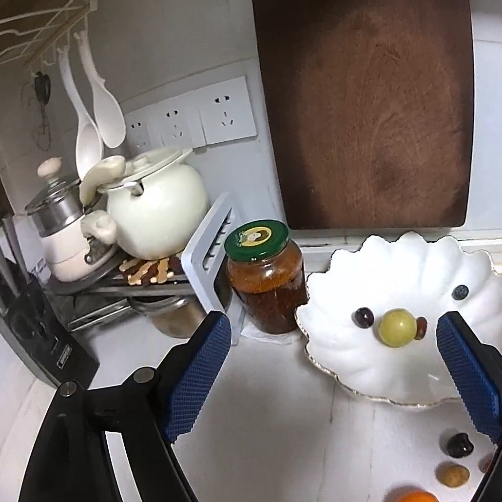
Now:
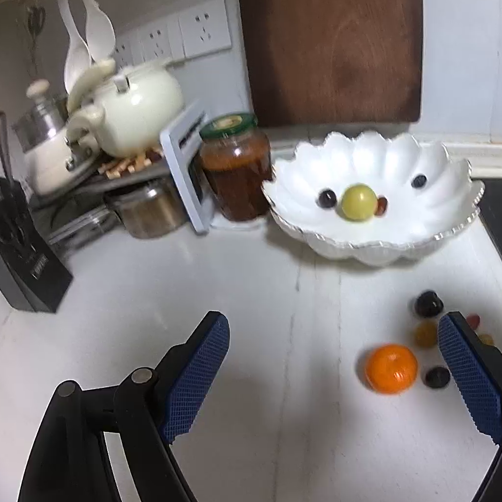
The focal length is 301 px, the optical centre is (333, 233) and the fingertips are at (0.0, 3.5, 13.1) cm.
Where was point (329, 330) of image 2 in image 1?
[360, 467]
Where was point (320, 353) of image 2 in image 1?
[351, 489]
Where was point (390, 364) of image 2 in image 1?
out of view
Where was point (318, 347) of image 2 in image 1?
[349, 484]
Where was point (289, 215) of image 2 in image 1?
[323, 341]
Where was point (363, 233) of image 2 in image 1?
[399, 363]
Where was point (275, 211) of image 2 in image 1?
[308, 338]
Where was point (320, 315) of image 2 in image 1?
[353, 451]
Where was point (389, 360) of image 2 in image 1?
out of view
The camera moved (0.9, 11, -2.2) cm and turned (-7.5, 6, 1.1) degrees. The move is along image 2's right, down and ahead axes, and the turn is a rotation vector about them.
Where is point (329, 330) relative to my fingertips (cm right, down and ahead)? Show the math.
In image 1: (360, 467)
Lens distortion: too large to triangulate
Depth by eye ≈ 29.1 cm
Right of the camera ≈ -0.4 cm
Down from the camera ≈ 9.7 cm
From the fingertips = (right, down, depth) - fingertips = (-0.4, 9.7, 29.1) - (0.0, 3.5, 13.1) = (-0.4, 6.2, 16.0) cm
Between the fingers? no
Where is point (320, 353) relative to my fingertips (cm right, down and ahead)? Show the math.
In image 1: (351, 489)
Lens distortion: too large to triangulate
Depth by eye ≈ 27.2 cm
Right of the camera ≈ -1.2 cm
Down from the camera ≈ 11.5 cm
From the fingertips = (right, down, depth) - fingertips = (-1.2, 11.5, 27.2) - (0.0, 3.5, 13.1) = (-1.2, 8.0, 14.1) cm
Between the fingers? no
